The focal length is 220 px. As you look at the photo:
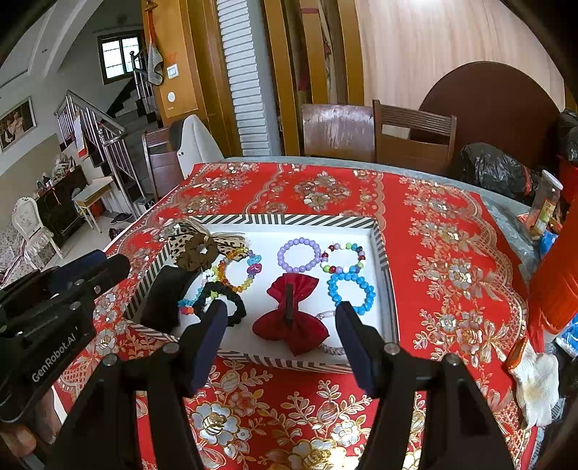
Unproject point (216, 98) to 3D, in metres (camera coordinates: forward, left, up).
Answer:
(1.000, 0.352, 0.830)

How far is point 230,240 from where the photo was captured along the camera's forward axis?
1.124ft

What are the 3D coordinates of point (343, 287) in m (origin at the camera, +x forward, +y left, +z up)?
(0.276, -0.083, -0.053)

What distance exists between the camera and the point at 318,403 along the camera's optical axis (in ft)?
0.577

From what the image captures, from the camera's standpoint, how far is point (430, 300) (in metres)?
0.239

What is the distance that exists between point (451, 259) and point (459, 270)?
0.084 feet

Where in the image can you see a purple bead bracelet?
(300,240)

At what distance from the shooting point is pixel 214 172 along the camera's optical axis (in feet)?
2.082

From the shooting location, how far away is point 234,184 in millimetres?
551

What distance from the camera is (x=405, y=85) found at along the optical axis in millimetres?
735

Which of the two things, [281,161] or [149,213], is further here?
[281,161]

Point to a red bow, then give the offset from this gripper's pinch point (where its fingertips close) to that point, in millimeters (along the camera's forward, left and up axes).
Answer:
[289,325], offset (97, -10, -47)

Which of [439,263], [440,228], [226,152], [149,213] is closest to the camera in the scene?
[439,263]

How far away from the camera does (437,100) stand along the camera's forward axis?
0.670 m

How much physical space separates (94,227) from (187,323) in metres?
3.022

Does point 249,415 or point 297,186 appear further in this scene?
point 297,186

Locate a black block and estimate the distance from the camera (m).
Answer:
[163, 300], 0.252 m

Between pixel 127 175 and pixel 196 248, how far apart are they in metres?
2.364

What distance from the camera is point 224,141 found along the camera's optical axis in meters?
1.163

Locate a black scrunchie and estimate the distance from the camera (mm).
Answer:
(235, 300), 267 mm

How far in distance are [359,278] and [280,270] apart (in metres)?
0.110

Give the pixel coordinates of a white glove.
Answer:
(535,376)
